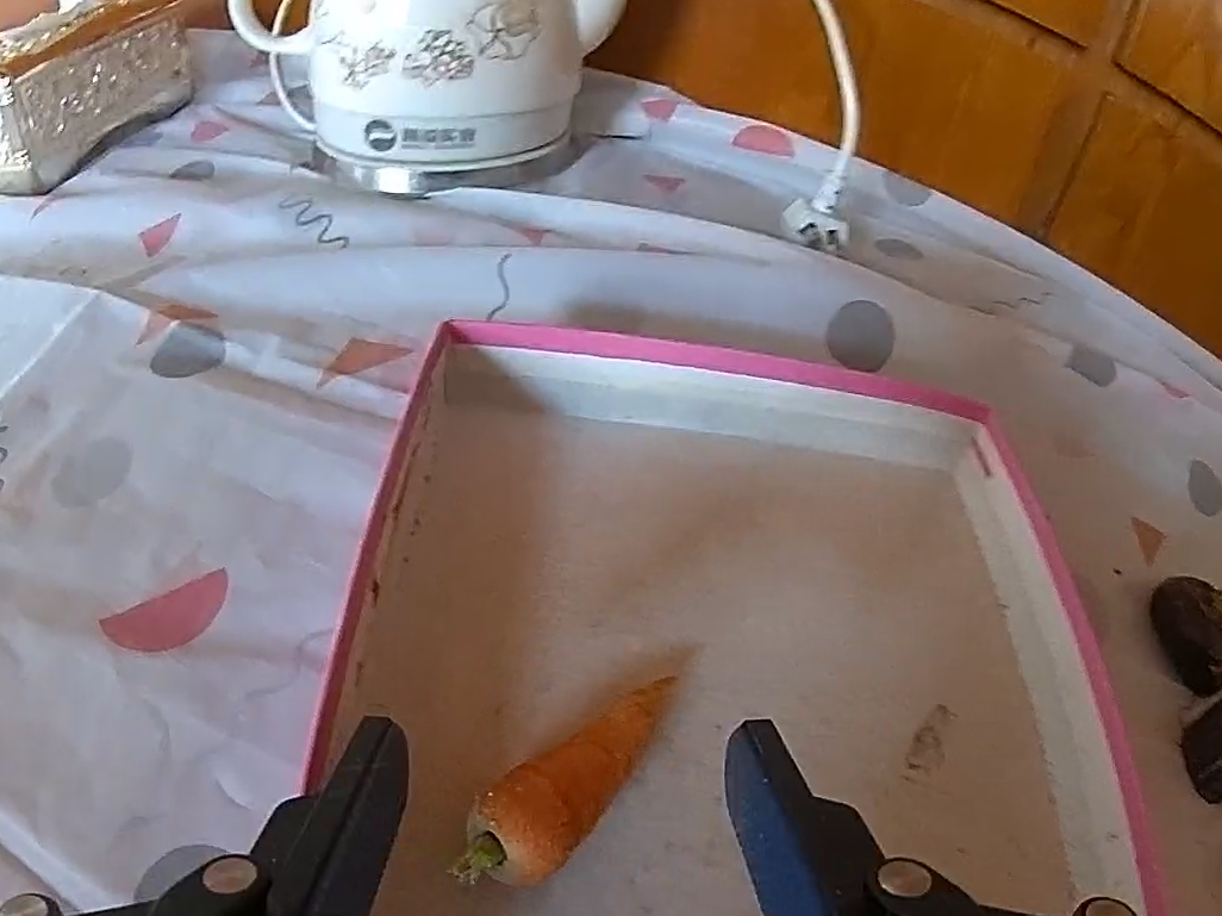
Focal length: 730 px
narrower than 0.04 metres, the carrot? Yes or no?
yes
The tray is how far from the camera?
approximately 0.173 metres
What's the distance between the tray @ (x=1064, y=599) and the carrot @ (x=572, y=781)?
approximately 0.148 metres
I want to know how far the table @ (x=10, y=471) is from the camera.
approximately 0.198 metres
